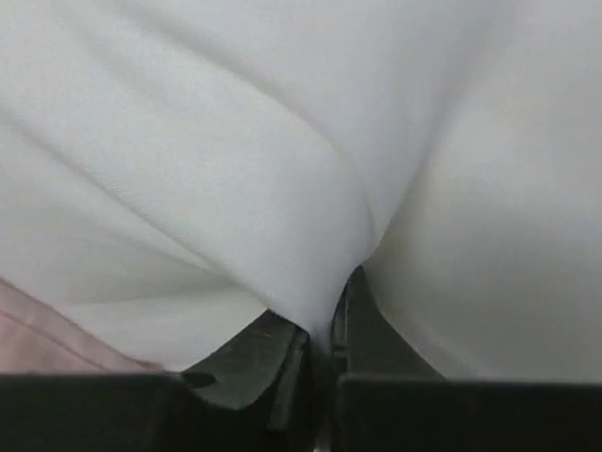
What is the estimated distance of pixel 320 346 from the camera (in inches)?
3.70

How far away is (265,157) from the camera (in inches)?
5.43

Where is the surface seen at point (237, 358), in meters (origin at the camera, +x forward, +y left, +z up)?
(0.086, 0.009, -0.020)

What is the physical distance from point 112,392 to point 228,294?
0.121 metres

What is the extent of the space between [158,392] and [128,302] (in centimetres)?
13.9

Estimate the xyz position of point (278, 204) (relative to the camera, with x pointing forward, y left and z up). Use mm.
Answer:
(135, 5, 5)

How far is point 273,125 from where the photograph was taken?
5.46 inches

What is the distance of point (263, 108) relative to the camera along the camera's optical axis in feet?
0.460

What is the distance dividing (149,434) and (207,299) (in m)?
0.126

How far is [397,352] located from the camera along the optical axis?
0.087m

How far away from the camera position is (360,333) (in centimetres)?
9.6

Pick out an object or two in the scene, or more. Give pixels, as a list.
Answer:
- pillow [313, 79]

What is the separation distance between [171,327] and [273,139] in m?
0.063

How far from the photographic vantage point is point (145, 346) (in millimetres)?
169

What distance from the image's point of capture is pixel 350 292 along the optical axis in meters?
0.118
